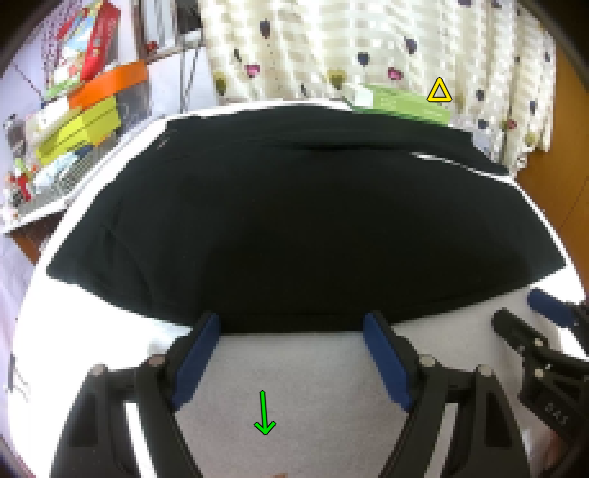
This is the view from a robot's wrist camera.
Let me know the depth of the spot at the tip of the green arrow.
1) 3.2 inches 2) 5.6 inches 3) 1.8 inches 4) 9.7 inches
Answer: 1) 3.2 inches
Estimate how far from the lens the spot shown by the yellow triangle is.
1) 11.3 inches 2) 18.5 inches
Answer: 2) 18.5 inches
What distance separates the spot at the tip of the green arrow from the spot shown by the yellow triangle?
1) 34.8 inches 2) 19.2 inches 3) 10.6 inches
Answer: 1) 34.8 inches
